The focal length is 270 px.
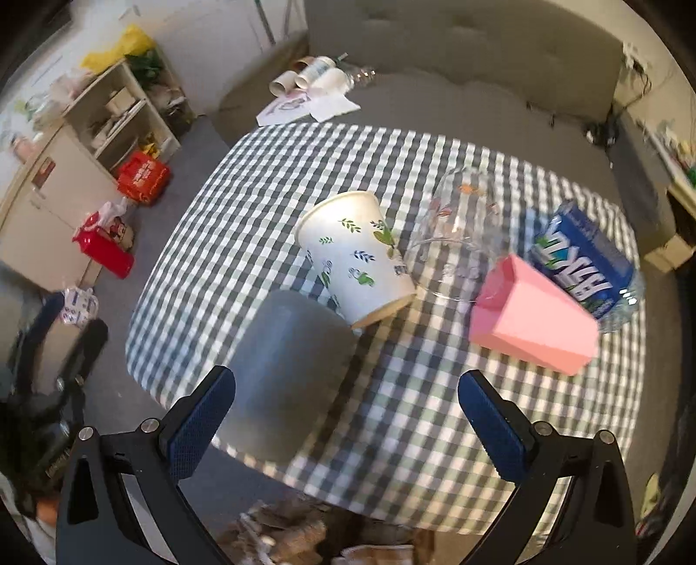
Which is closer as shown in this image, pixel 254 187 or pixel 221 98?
pixel 254 187

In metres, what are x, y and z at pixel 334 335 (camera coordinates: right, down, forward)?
(-0.008, 0.026, 0.159)

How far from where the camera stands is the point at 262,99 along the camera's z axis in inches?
28.33

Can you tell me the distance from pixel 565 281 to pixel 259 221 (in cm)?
30.0

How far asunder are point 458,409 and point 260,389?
0.470ft

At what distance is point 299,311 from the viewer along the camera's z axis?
0.15m

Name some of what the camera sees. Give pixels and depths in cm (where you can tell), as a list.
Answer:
- grey cup (291, 373): 14.5 cm
- clear glass (460, 226)
- checked tablecloth (391, 412): 18.6 cm
- blue-labelled bottle (583, 257)
- pink cup (535, 321): 14.0 cm

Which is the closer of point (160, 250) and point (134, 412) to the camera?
point (134, 412)

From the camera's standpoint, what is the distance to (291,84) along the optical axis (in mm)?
727

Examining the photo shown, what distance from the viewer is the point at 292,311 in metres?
0.15

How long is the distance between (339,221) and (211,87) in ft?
5.97

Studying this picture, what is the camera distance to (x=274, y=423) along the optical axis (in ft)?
0.46

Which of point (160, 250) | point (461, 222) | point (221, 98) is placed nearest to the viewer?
point (461, 222)

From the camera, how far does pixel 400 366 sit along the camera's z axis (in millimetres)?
198

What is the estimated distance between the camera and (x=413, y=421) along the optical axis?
18.1 centimetres

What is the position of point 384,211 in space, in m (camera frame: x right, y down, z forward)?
(0.036, -0.078, 0.251)

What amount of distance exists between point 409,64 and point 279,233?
0.91m

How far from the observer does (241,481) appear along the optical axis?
0.64m
